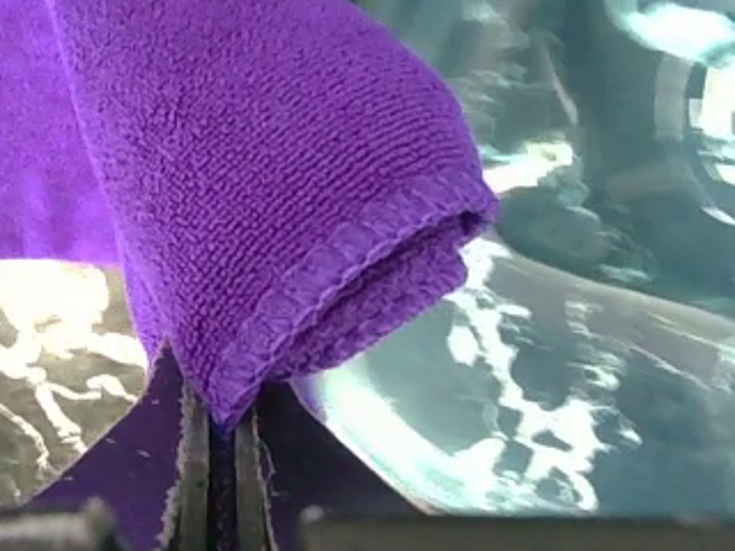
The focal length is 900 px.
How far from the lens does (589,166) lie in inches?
11.22

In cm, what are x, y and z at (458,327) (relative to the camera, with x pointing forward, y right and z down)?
(32.4, 3.1, 1.8)

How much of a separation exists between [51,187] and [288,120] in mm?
184

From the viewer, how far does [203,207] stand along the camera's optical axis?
119 mm

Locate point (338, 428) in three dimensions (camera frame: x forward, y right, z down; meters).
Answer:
(0.357, -0.012, 0.059)

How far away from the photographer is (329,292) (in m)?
0.114

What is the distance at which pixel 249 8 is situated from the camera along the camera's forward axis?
0.134 meters

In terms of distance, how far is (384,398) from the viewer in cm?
34.6

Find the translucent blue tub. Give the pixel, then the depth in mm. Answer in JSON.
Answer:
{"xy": [685, 134], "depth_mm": 277}

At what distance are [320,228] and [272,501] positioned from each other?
0.042m

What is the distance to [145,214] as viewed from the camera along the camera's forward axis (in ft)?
0.411

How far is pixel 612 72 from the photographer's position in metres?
0.268

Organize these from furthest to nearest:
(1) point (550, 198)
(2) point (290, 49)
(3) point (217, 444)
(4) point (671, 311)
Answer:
(4) point (671, 311) > (1) point (550, 198) > (2) point (290, 49) > (3) point (217, 444)

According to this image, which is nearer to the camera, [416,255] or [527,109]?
[416,255]

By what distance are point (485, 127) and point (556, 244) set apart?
48 mm

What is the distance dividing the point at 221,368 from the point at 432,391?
0.771ft

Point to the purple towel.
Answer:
(86, 109)

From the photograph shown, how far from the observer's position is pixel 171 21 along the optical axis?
13.5 centimetres

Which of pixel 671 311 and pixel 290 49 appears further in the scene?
pixel 671 311
